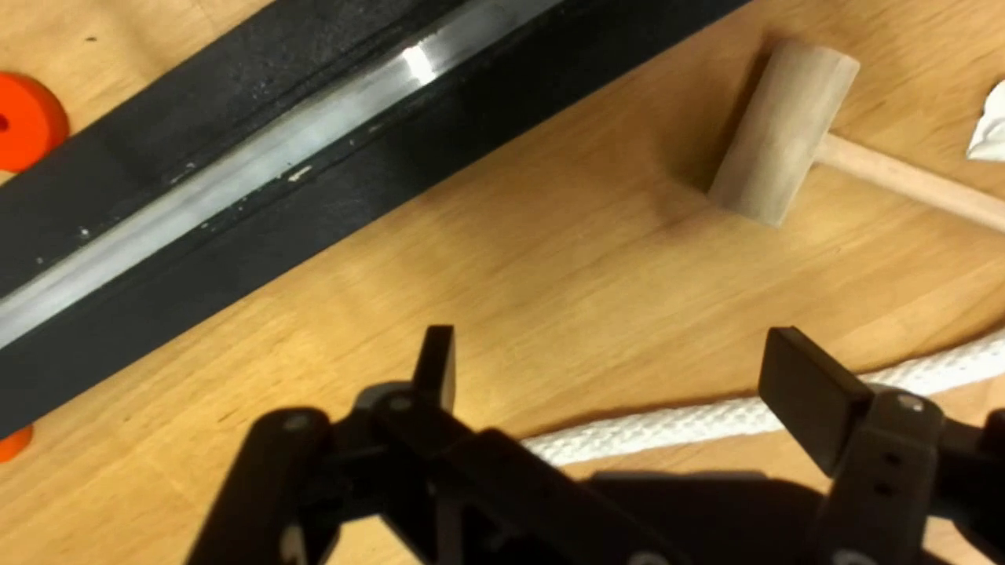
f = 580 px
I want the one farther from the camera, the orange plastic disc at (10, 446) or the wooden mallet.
orange plastic disc
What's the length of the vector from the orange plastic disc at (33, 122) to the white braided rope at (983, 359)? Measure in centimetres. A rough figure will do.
40
